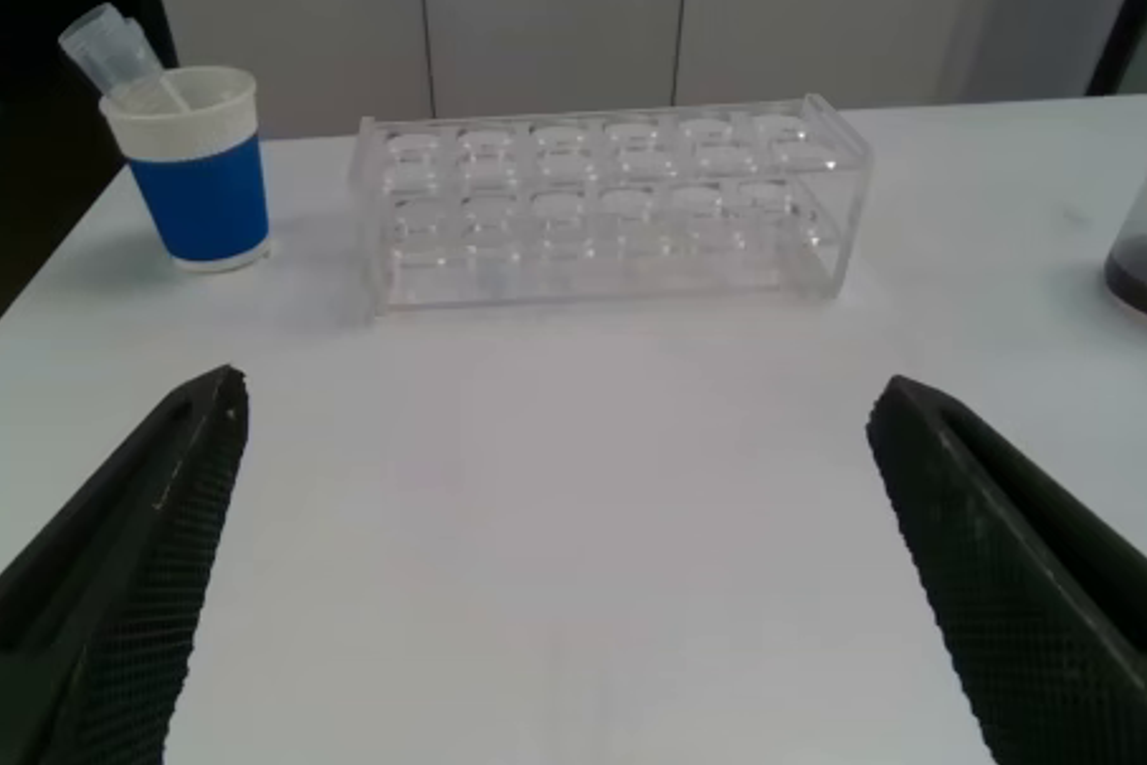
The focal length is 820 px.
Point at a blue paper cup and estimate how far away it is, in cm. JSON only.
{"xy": [188, 150], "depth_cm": 40.7}
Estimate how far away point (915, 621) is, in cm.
26.3
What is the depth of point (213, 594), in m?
0.291
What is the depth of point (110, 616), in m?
0.077
